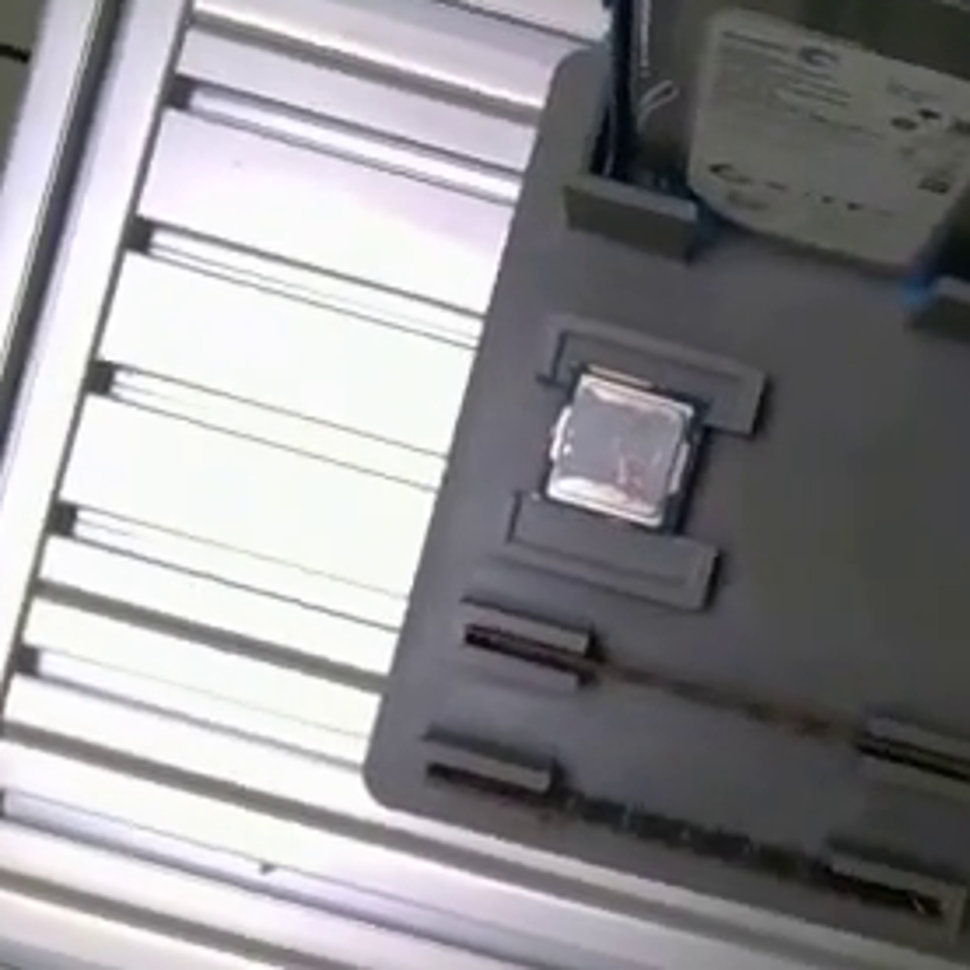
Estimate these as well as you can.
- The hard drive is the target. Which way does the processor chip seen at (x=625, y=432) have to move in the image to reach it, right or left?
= right
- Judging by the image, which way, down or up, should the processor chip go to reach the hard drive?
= up
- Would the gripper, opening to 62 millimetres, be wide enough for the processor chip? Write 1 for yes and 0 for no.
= 1
